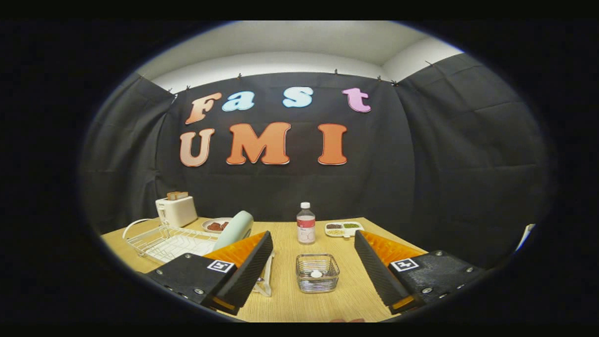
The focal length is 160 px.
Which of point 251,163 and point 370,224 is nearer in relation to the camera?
point 370,224

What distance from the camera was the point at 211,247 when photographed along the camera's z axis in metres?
0.41

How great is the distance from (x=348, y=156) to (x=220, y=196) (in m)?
0.73

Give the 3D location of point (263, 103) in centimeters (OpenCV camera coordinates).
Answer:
(-20.9, -42.4, 83.8)

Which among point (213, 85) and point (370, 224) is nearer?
point (370, 224)

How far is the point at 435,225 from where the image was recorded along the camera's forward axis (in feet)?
1.93

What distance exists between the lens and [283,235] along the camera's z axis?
583 mm

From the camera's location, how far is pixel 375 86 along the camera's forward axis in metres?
0.84

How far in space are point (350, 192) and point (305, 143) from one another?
1.215ft

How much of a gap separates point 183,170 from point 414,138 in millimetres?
1435

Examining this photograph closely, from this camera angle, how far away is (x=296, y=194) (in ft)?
2.61

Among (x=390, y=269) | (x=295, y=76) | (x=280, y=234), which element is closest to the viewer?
(x=390, y=269)

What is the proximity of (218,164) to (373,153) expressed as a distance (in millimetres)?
852

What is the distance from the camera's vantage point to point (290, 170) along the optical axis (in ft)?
2.64

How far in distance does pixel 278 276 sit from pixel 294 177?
0.56m

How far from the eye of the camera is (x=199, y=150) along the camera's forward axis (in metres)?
0.83

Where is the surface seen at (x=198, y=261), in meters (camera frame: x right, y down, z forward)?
(-0.058, 0.058, 0.062)

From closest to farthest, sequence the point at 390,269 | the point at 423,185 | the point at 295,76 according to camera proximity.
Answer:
the point at 390,269
the point at 423,185
the point at 295,76

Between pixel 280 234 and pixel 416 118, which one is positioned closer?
pixel 280 234

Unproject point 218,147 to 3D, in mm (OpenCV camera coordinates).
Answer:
(-457, -143, 824)

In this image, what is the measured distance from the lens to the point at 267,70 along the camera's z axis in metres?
0.96

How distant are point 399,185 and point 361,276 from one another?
0.68m

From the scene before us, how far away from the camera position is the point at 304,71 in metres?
0.96
